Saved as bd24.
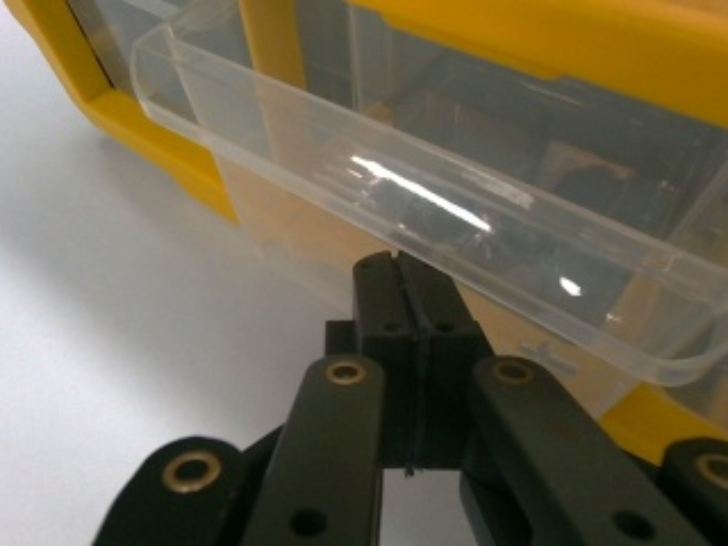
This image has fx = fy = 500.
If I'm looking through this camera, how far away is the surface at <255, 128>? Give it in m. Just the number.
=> 0.092
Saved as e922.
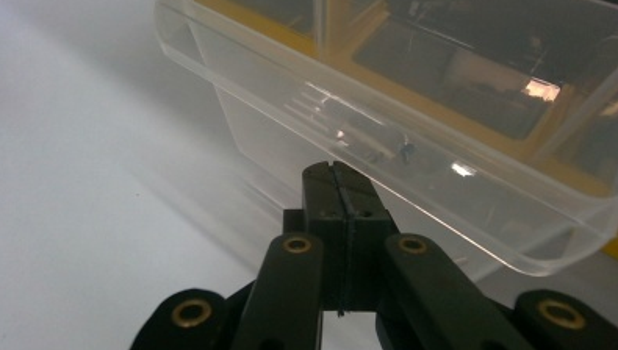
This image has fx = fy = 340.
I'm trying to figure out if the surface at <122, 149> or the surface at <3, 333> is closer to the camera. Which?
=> surface at <3, 333>
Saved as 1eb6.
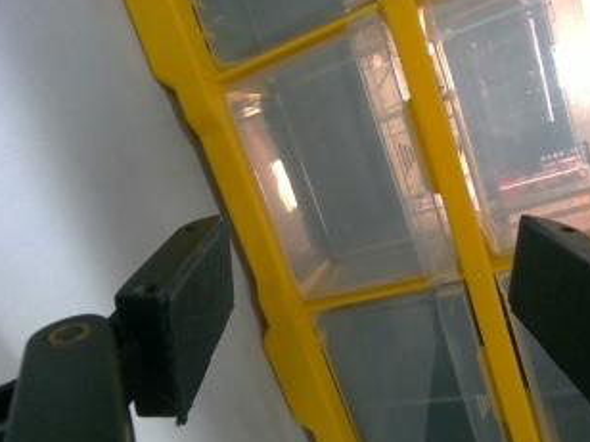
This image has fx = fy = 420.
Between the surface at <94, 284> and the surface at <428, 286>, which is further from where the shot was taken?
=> surface at <428, 286>
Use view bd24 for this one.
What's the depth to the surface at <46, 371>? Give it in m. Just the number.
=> 0.176
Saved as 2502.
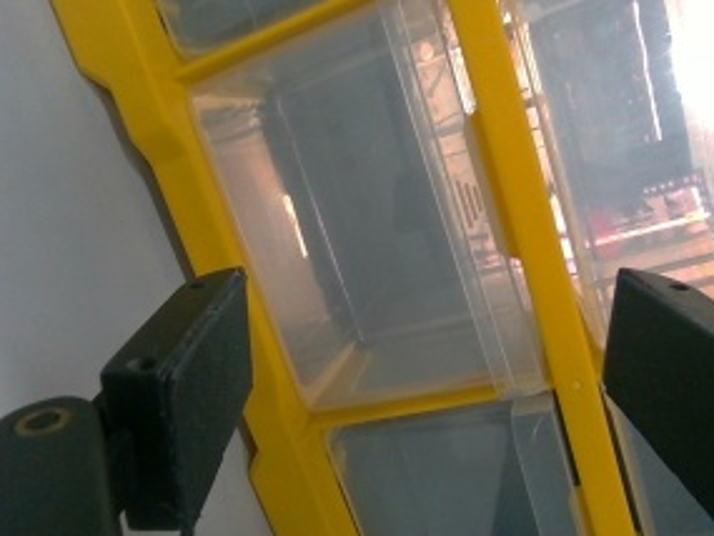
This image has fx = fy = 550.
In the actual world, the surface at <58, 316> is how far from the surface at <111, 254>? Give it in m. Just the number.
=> 0.027
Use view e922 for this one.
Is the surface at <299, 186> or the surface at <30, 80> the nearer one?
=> surface at <299, 186>
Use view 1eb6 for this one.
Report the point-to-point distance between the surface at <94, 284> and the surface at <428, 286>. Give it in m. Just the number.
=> 0.136
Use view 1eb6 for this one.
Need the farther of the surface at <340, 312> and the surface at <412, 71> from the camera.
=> surface at <340, 312>
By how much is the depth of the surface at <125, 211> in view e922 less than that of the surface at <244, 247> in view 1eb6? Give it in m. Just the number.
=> 0.032
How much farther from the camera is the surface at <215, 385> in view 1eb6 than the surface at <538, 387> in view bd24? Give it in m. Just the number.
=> 0.113
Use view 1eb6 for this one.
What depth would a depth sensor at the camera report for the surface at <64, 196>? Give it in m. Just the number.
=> 0.145
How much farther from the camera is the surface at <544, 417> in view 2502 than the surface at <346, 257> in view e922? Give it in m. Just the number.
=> 0.077
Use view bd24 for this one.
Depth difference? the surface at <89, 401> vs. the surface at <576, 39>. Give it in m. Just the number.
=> 0.091
